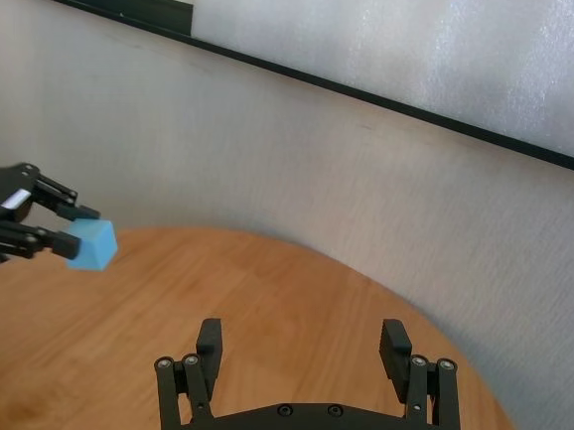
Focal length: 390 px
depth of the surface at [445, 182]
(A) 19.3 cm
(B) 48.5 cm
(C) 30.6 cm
B
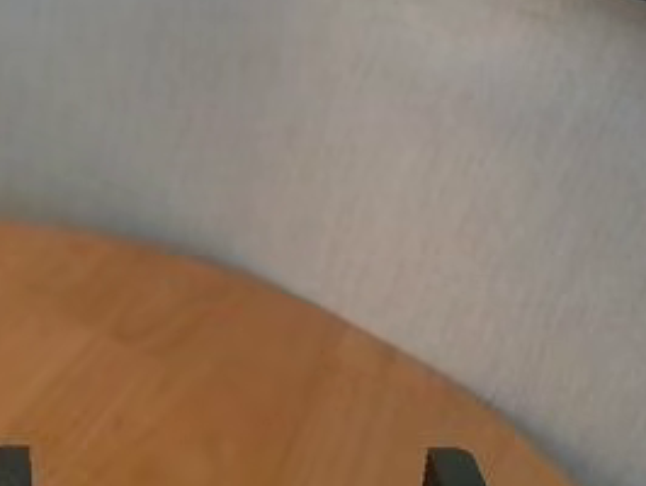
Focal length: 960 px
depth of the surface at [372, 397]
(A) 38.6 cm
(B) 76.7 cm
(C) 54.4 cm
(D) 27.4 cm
C
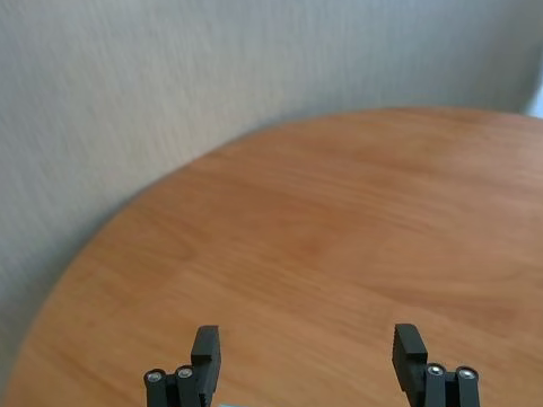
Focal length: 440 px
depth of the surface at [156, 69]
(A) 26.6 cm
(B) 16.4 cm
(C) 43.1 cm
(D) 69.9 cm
C
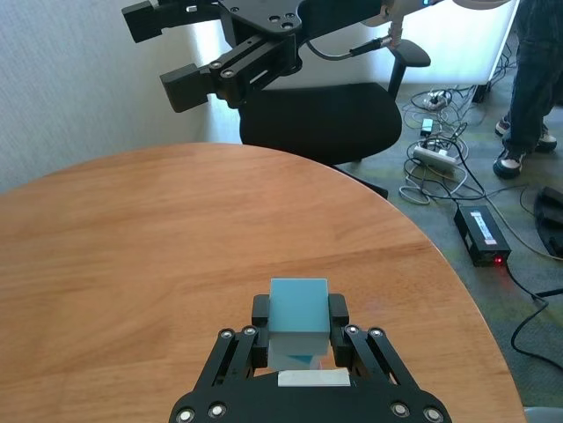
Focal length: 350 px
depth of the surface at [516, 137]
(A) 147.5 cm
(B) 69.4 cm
A
